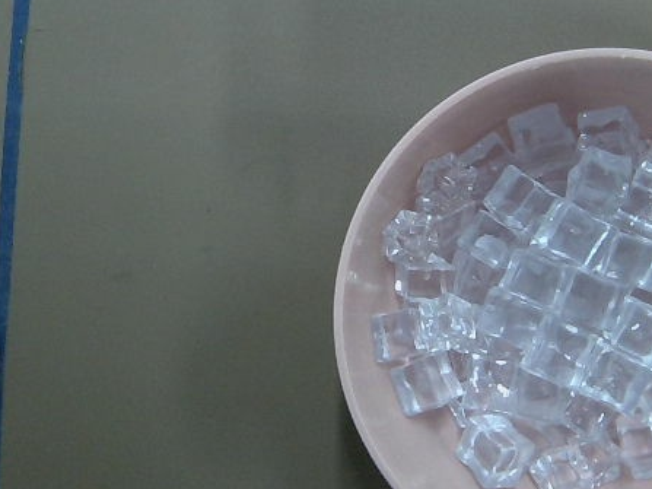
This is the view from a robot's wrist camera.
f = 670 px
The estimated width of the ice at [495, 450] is 1.2 inches.
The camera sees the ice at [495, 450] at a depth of 11.6 inches.
